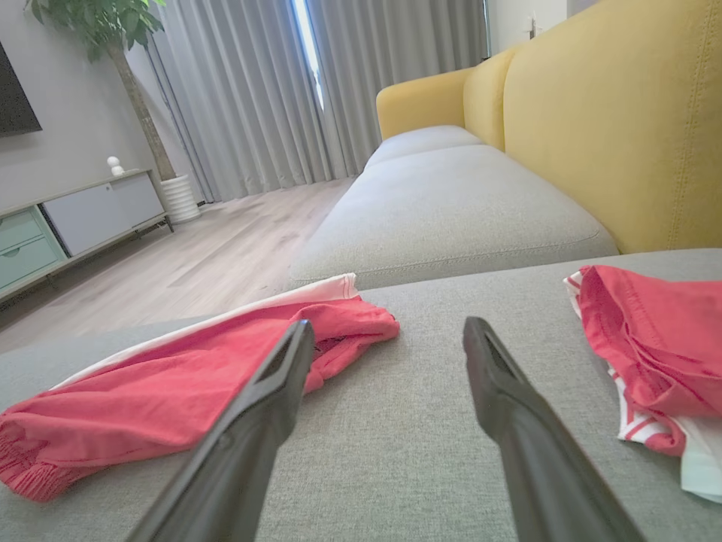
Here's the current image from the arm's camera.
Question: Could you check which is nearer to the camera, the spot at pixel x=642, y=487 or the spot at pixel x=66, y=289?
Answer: The spot at pixel x=642, y=487

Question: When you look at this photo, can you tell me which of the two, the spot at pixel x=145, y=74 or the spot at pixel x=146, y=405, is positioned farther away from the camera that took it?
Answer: The spot at pixel x=145, y=74

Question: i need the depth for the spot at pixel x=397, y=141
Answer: Approximately 2.18 m

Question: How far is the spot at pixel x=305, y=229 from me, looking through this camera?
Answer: Approximately 2.22 m

